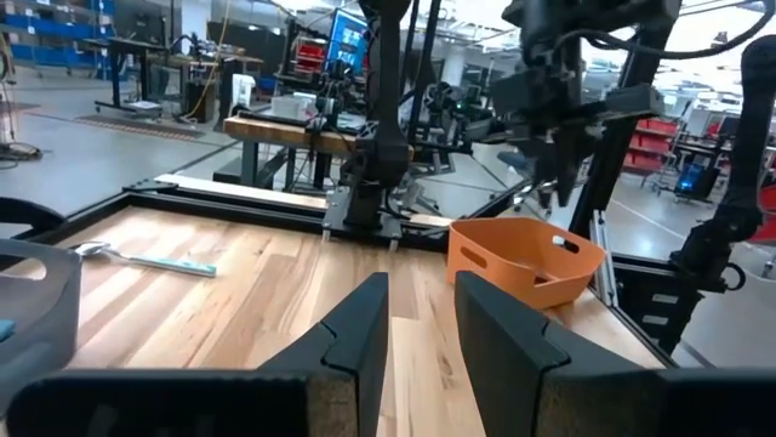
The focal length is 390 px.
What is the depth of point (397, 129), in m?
0.590
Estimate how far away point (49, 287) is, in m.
0.302
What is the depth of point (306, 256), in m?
0.550
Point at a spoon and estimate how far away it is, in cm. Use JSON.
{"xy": [178, 266], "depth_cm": 46.2}
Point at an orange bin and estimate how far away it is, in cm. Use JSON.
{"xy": [518, 240], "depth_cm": 61.4}
